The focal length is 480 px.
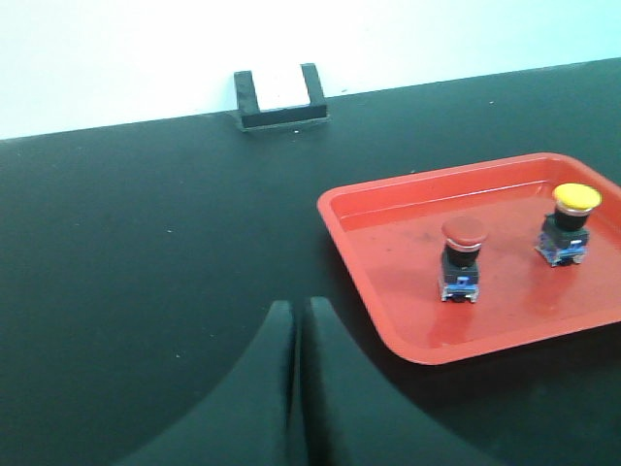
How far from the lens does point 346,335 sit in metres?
0.095

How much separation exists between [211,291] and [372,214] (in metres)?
0.209

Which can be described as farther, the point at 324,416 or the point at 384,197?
the point at 384,197

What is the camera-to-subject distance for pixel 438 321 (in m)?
0.425

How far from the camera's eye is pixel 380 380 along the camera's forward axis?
0.081 meters

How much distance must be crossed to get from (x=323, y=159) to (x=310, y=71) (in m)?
0.220

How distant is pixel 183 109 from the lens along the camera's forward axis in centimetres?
84.4

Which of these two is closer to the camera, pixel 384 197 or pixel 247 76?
pixel 384 197

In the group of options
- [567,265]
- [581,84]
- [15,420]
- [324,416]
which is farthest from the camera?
[581,84]

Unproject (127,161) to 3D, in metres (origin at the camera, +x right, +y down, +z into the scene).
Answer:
(-0.255, -0.078, 0.717)

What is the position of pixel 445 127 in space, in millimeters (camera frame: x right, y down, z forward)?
(232, -136, 756)

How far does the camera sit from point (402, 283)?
466mm

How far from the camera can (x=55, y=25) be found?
2.374 feet

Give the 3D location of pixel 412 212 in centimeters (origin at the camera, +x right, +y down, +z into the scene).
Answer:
(13.5, -0.2, 56.4)

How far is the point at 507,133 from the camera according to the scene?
0.728 metres

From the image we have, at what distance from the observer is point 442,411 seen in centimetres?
35.8

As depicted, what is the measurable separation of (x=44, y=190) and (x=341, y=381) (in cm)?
68.4

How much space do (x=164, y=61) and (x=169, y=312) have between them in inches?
19.24

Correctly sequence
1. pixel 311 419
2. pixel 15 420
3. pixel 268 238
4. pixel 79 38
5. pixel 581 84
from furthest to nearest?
1. pixel 581 84
2. pixel 79 38
3. pixel 268 238
4. pixel 15 420
5. pixel 311 419

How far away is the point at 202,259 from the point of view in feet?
1.706

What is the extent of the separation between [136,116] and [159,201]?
0.911 feet

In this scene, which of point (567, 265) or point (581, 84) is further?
point (581, 84)

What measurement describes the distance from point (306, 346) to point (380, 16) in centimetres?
82.8
